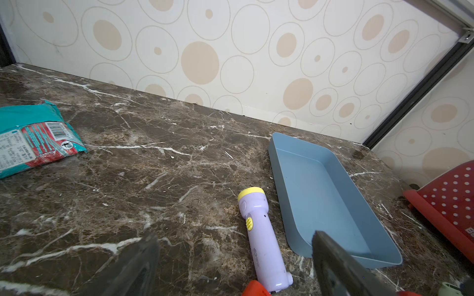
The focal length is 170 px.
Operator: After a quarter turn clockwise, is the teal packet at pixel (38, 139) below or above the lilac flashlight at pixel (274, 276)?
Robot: Above
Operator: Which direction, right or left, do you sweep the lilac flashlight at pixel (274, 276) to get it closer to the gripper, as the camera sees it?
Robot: Left
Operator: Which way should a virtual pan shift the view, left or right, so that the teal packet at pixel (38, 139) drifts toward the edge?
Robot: Right
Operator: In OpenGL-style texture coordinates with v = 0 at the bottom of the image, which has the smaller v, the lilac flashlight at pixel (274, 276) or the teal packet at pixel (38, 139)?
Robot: The lilac flashlight
